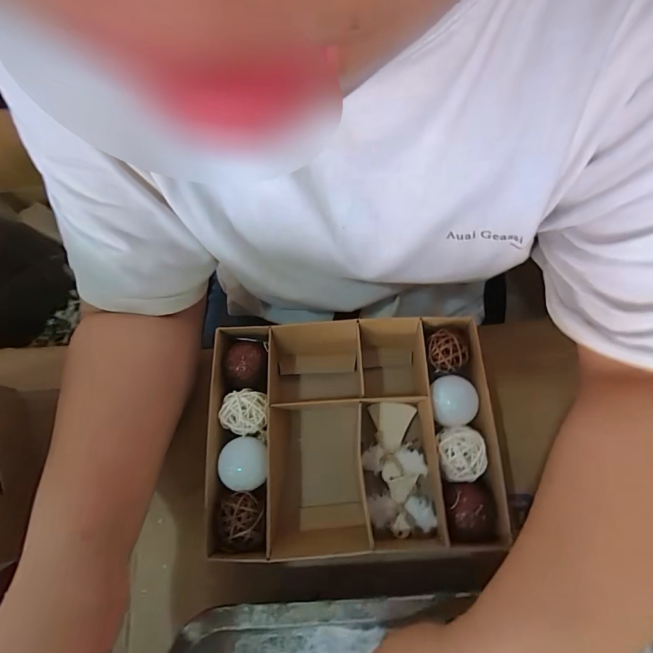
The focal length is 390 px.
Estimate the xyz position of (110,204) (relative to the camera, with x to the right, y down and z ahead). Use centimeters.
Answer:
(-13.8, -7.8, 24.8)

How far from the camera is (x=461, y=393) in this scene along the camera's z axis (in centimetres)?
30.1

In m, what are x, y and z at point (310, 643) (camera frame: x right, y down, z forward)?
(-0.012, 0.223, 0.274)

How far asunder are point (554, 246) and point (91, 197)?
29.7 centimetres

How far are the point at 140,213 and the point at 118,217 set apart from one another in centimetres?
1.4

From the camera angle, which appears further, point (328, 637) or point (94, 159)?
point (328, 637)

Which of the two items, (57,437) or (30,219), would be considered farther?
(30,219)

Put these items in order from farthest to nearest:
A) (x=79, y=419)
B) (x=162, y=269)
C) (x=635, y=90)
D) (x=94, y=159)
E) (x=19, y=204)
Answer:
(x=19, y=204) → (x=162, y=269) → (x=79, y=419) → (x=94, y=159) → (x=635, y=90)

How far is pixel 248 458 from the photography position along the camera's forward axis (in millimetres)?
288

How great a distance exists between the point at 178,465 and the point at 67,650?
14.1 centimetres

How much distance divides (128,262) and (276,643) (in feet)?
0.944

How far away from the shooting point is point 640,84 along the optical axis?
0.494 ft

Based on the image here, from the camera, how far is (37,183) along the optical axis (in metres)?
0.589

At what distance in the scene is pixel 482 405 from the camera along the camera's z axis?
293 mm

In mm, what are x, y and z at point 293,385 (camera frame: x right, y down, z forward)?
(-28, 50, 329)

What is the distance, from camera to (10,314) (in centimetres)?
72.8

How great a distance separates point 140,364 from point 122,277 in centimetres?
6.4

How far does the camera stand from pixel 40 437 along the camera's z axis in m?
0.317

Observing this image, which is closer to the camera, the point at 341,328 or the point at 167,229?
the point at 167,229

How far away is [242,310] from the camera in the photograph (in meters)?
0.440

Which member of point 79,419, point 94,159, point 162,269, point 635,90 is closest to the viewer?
point 635,90

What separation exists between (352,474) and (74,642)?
193mm

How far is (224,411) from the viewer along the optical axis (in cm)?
28.9
